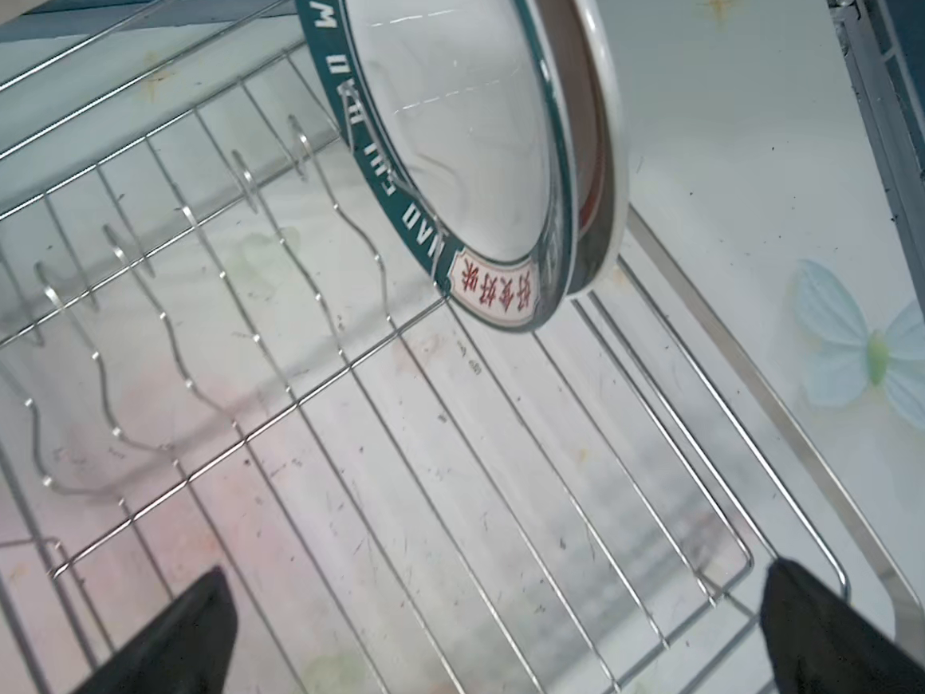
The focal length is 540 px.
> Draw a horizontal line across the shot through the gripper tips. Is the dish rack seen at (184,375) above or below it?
Above
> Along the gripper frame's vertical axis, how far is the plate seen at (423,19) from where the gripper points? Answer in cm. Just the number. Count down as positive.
-8.0
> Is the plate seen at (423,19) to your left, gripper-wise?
Yes
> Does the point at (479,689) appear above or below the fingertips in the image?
Below
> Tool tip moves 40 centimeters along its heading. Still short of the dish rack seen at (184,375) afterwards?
No
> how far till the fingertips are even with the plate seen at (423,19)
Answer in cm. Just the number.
18.0
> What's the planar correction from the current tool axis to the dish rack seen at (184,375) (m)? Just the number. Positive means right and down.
[-0.168, 0.089]
